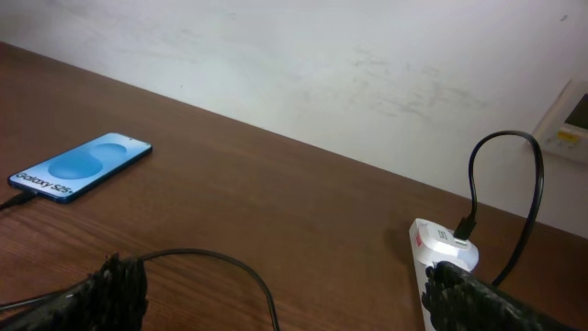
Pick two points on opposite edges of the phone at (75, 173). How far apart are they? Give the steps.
Physical size ~ 15.6 cm
Edge pixels: (33, 192), (145, 142)
Size in pixels = sqrt((145 - 33)**2 + (192 - 142)**2) = 123 px
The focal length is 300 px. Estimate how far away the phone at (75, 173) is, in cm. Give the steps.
Depth = focal length * physical size / size in pixels = 300 * 15.6 / 123 = 38.0 cm
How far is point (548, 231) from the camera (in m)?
0.585
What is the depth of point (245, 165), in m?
0.497
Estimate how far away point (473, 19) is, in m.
0.489
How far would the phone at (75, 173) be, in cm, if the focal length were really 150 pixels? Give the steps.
Depth = focal length * physical size / size in pixels = 150 * 15.6 / 123 = 19.0 cm
